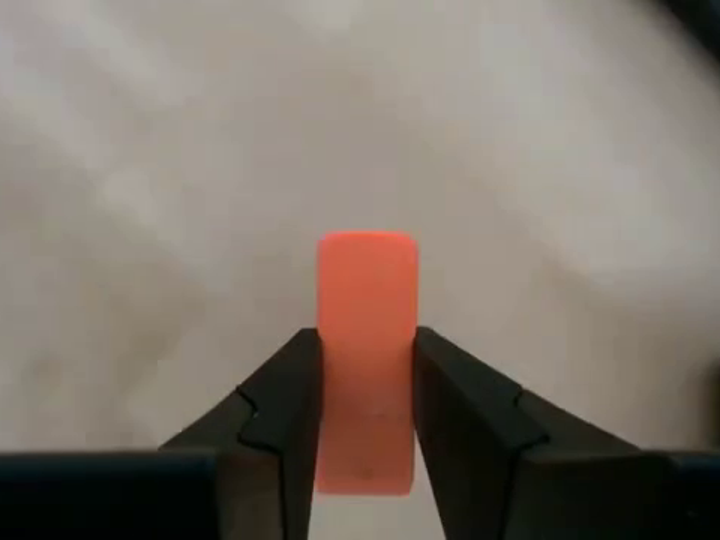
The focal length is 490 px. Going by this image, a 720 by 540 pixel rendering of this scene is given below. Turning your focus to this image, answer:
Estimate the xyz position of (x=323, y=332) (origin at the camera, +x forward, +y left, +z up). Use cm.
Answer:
(9.7, 0.7, -1.2)

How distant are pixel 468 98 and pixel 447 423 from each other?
0.409 ft

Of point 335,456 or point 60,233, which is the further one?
point 60,233

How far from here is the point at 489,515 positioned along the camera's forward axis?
0.068 meters

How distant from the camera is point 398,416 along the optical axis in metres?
0.097

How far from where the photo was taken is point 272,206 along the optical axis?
0.509 ft

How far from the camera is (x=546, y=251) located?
17.8 cm

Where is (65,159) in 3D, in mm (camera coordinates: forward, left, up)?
(140, 89, 33)

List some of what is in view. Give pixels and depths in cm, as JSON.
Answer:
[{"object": "short orange stick", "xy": [368, 300], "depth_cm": 9.8}]

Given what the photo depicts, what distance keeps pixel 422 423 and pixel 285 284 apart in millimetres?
75

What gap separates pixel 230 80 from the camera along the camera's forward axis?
5.97 inches

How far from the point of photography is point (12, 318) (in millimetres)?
137

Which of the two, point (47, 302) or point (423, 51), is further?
point (423, 51)

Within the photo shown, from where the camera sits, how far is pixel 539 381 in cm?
17.8

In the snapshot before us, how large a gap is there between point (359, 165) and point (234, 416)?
0.370 ft

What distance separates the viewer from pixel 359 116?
16.2cm
